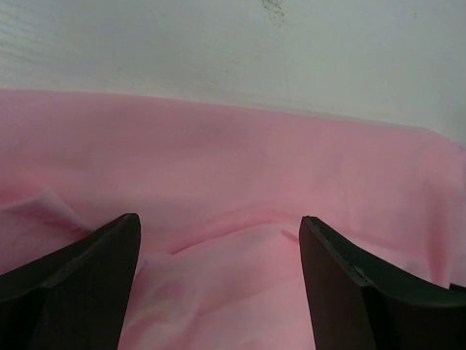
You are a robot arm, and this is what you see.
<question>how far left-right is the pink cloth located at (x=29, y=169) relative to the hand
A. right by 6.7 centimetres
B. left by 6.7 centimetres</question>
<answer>B. left by 6.7 centimetres</answer>
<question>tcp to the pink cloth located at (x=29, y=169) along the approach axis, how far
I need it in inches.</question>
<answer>0.2 inches.</answer>
